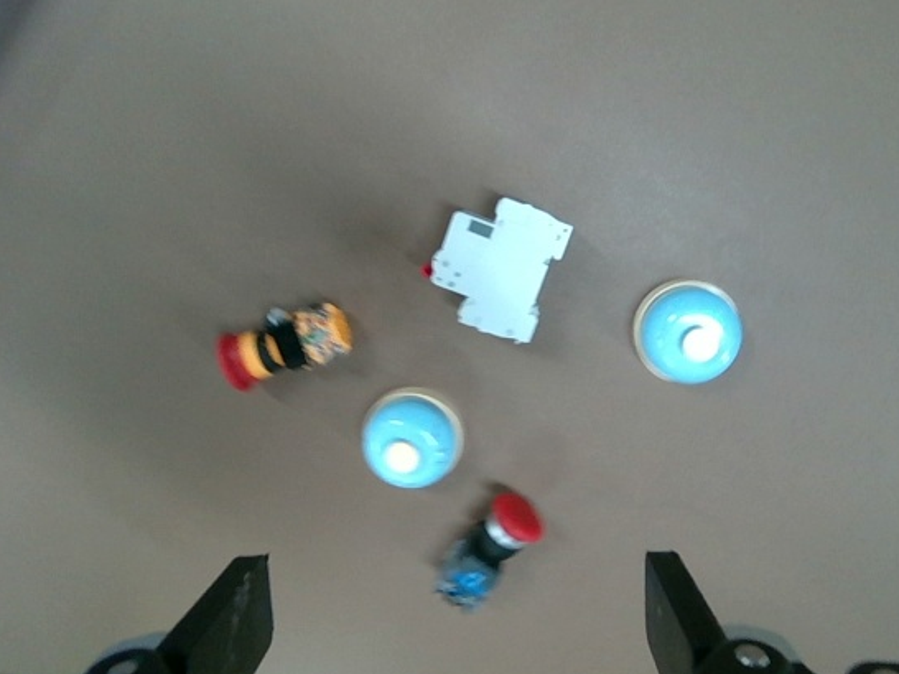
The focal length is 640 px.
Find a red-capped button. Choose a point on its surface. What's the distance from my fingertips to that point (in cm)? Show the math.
Where the fingertips would meet: at (457, 564), depth ≈ 16.4 cm
Red-capped button: at (516, 514), depth ≈ 41.0 cm
Ahead = object depth - fingertip depth = 41.0 - 16.4 = 24.6 cm
Right of the fingertips ≈ 2.2 cm
Down from the fingertips ≈ 5.8 cm
Distance = √(ahead² + right² + down²) = √(24.6² + 2.2² + 5.8²) = 25.4 cm
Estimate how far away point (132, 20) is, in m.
0.381
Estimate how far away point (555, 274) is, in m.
0.400
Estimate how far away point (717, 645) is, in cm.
11.2
